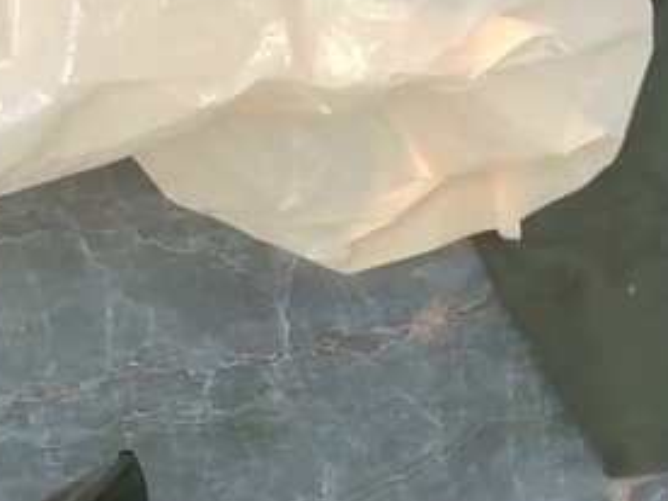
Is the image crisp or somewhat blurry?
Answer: It is somewhat blurry, with soft fine detail.
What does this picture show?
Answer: A crumpled, shiny, cream-white plastic sheet or bag lies over a grey marble-patterned surface, with a dark greenish flat material on the right and a dark tip at the lower left edge.
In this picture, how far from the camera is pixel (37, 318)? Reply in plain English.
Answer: 38.3 centimetres, roughly.
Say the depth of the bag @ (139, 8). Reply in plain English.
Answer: The depth is 25.4 centimetres.
